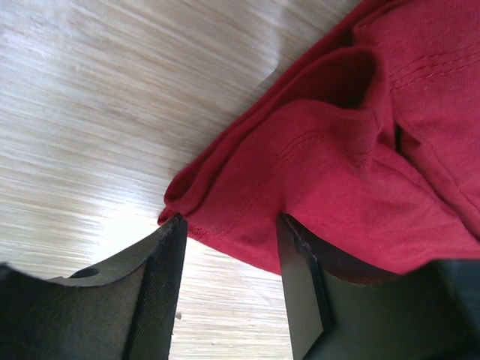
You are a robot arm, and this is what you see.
**How far do the fingertips need to slide left or right to match up with the red cloth at column 361, row 144?
a) right: 0.045 metres
b) left: 0.045 metres**
a) right: 0.045 metres

